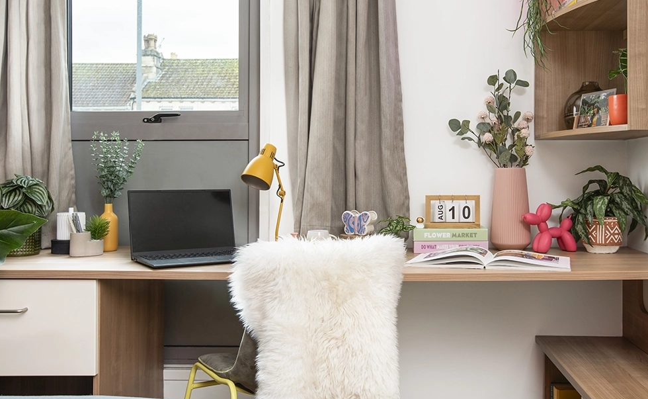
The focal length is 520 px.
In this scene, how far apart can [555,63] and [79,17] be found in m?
1.98

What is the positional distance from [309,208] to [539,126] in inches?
37.8

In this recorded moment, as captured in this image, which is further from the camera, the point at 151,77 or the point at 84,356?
the point at 151,77

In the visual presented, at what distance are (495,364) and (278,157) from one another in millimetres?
1218

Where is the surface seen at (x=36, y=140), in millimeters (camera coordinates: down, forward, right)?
(-230, 2097, -1110)

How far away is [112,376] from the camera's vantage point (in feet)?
5.76

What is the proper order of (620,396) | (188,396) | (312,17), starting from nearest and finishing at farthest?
(620,396) < (188,396) < (312,17)

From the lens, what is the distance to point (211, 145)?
2190 millimetres

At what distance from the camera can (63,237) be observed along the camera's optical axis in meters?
1.96

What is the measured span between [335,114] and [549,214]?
880 mm

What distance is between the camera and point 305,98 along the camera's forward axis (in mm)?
1996

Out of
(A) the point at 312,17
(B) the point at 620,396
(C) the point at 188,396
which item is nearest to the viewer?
(B) the point at 620,396

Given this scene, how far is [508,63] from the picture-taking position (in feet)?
6.64

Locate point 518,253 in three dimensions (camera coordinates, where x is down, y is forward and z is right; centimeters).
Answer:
(18, 171, 65)

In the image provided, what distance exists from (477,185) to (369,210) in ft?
1.48

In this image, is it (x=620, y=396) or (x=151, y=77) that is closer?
(x=620, y=396)

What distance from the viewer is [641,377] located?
1.55 metres

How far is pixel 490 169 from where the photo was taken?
2.04 meters

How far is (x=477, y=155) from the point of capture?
2.04m

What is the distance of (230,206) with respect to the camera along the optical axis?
2064 millimetres

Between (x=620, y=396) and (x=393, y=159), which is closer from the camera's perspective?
(x=620, y=396)

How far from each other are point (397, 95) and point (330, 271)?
0.91 metres

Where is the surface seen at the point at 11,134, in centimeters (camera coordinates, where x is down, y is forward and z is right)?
(-25, 206, -118)
